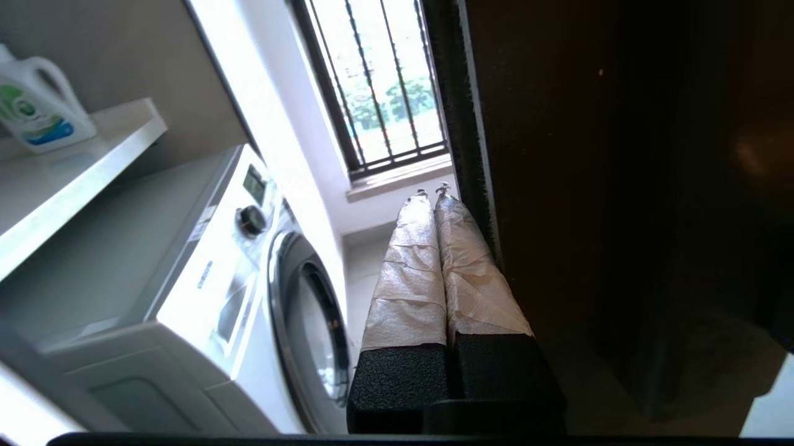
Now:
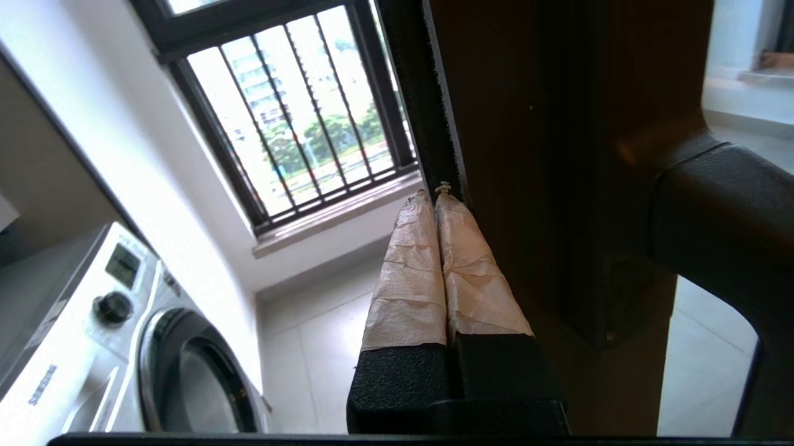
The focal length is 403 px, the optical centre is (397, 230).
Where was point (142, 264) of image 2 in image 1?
[269, 186]
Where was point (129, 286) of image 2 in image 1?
[260, 203]
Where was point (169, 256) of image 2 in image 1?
[285, 183]
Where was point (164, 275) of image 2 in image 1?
[282, 200]
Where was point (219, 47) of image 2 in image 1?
out of view
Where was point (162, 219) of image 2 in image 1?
[278, 150]
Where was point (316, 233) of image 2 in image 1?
[408, 185]
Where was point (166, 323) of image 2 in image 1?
[284, 244]
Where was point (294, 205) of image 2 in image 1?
[390, 155]
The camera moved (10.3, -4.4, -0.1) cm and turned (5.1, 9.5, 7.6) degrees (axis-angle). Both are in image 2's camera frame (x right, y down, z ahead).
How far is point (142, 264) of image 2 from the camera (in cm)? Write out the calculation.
In image 1: (269, 186)
Lens distortion: small
Without the rotation = (269, 186) rotated by (-5.1, -9.5, -7.6) degrees = (189, 243)
Shift in x = 189 - 142 = 47 px
Pixels from centre = 189 - 397 = -208 px
Depth = (focal length * move right - pixels from centre * move ahead) / shift = (403 * 10.3 - (-208) * (-0.1)) / 47 = (4150.9 - 20.8) / 47 = 4130.1 / 47 = 87.9 cm
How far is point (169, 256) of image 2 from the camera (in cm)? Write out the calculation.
In image 1: (285, 183)
Lens distortion: small
Without the rotation = (285, 183) rotated by (-5.1, -9.5, -7.6) degrees = (206, 238)
Shift in x = 206 - 169 = 37 px
Pixels from centre = 206 - 397 = -191 px
Depth = (focal length * move right - pixels from centre * move ahead) / shift = (403 * 10.3 - (-191) * (-0.1)) / 37 = (4150.9 - 19.1) / 37 = 4131.8 / 37 = 111.7 cm
